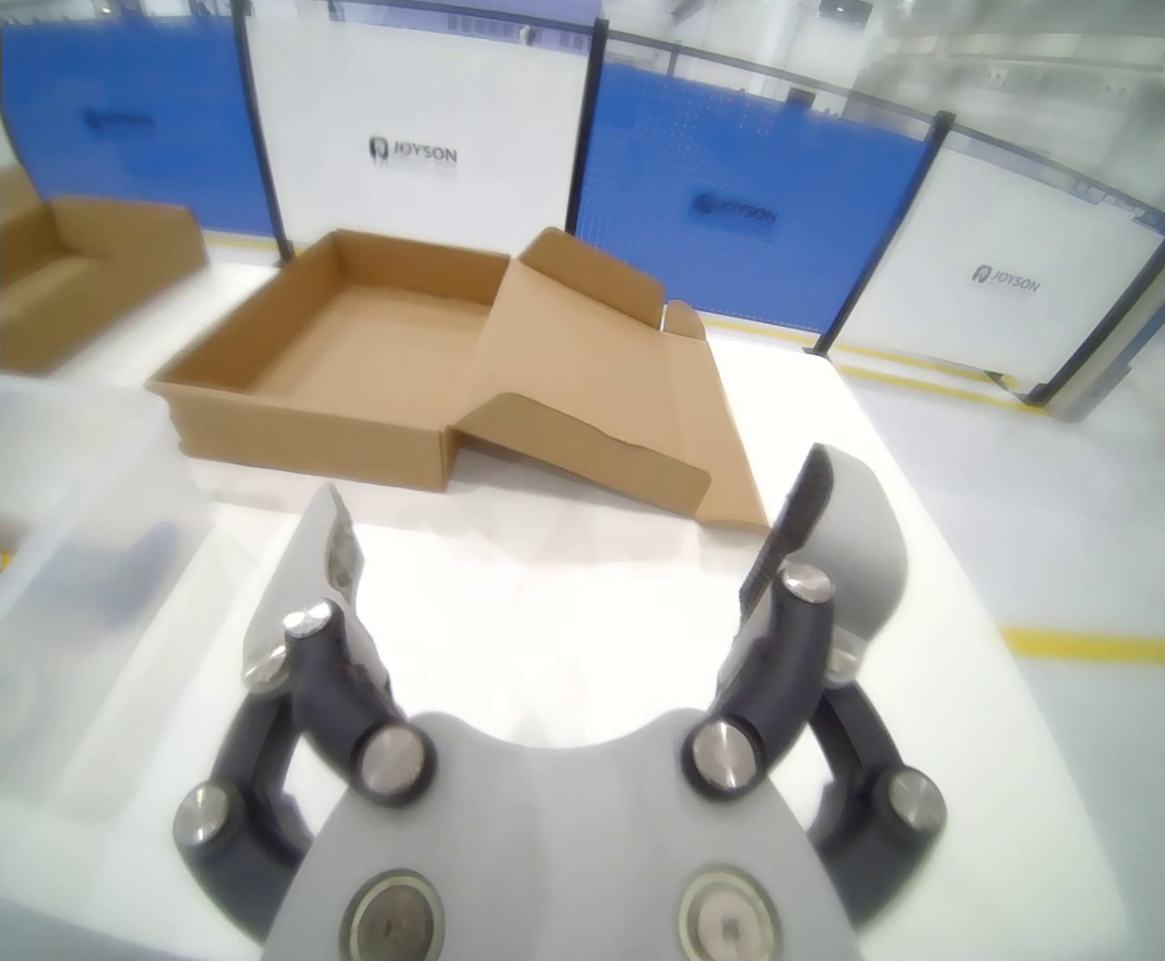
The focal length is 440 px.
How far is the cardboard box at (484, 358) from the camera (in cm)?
42.6
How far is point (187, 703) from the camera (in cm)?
22.4
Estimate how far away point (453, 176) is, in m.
2.027
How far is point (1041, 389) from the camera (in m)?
2.564
